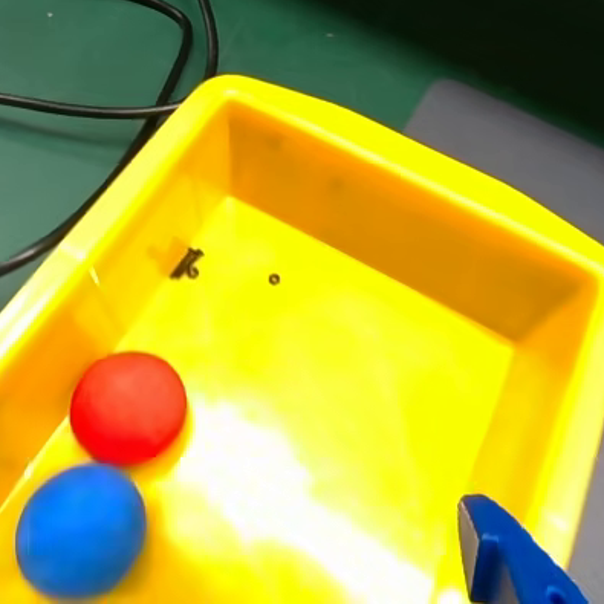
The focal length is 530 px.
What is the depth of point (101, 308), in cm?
19.5
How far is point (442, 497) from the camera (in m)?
0.205
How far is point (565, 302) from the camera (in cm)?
20.6
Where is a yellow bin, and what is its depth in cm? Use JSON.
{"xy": [392, 340], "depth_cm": 23.4}
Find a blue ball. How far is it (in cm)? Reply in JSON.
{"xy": [83, 523], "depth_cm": 16.5}
